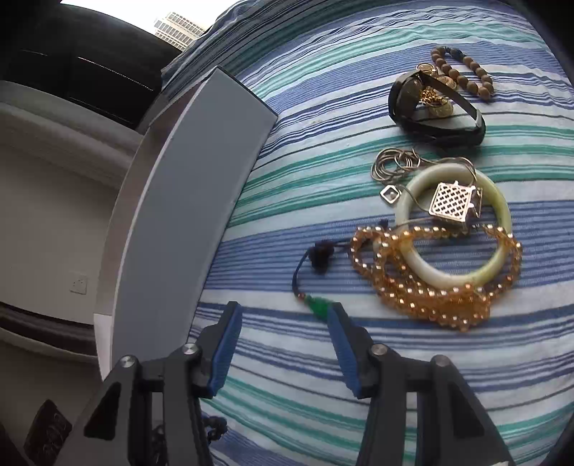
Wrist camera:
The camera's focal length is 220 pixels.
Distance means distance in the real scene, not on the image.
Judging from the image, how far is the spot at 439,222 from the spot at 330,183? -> 90mm.
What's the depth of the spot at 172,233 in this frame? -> 193mm.
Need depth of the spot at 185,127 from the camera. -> 165mm.
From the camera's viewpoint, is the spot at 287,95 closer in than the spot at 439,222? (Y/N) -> N.
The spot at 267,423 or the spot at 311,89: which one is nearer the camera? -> The spot at 267,423.
